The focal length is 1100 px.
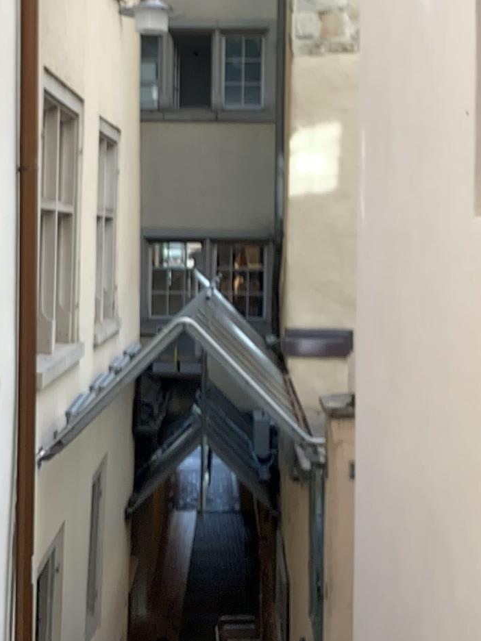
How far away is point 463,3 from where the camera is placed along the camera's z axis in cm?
291

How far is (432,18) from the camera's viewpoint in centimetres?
321

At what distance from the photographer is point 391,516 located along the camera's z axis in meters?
4.18

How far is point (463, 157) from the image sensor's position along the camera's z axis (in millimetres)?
2988
